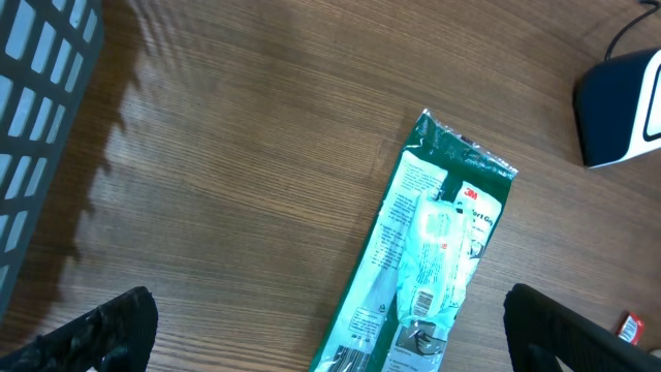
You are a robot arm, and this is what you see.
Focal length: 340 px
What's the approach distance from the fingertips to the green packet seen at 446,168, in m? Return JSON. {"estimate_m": 0.241}
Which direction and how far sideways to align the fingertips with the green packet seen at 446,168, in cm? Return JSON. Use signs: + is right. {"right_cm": 11.7}
